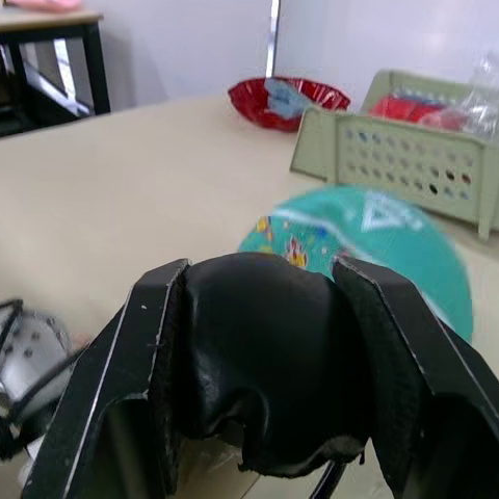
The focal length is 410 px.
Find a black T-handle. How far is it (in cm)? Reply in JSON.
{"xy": [264, 364], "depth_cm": 6.8}
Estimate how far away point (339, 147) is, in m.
0.544
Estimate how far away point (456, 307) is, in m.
0.245
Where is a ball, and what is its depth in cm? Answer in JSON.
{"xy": [363, 244], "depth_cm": 25.3}
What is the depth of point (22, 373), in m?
0.247
